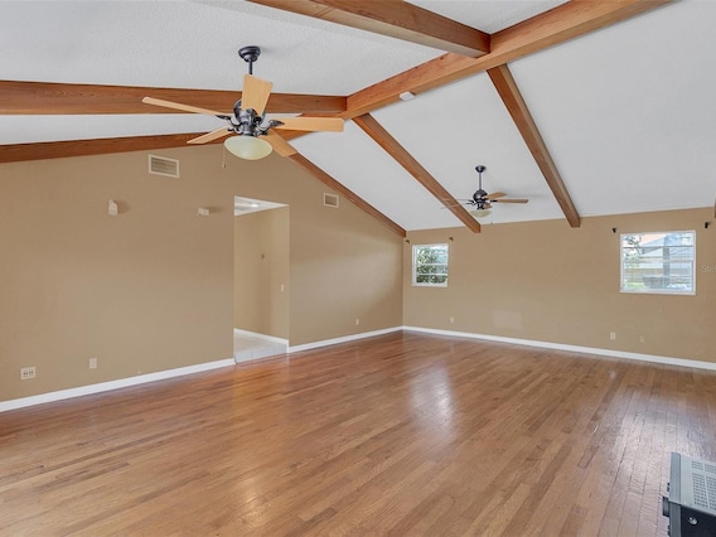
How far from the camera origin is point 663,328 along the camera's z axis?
19.6 feet

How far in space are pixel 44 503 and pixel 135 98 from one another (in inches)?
117

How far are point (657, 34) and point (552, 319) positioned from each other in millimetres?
4940

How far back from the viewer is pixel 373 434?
325 cm

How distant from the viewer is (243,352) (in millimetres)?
5849

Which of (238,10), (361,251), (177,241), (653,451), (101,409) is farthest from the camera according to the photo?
(361,251)

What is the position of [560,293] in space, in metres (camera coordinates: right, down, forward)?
(3.66, 0.45, 6.89)

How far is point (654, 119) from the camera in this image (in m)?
4.05

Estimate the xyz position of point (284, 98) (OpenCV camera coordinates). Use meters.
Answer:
(-0.77, -1.76, 3.81)

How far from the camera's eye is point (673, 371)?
217 inches

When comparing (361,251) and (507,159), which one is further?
(361,251)

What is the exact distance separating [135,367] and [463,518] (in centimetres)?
416

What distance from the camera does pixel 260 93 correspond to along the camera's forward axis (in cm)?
242

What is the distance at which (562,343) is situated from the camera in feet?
22.6

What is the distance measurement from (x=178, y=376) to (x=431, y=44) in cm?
481

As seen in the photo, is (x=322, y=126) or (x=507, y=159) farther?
(x=507, y=159)

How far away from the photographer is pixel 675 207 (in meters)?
5.85

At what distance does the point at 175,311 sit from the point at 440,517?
4123 millimetres

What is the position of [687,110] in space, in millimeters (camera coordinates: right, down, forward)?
(3283, -1581, 3837)

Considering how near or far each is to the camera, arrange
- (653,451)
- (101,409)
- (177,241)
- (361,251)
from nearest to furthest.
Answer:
1. (653,451)
2. (101,409)
3. (177,241)
4. (361,251)

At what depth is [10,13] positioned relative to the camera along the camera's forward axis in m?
1.71

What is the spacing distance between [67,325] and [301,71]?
3743 mm

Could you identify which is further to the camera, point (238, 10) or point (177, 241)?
point (177, 241)
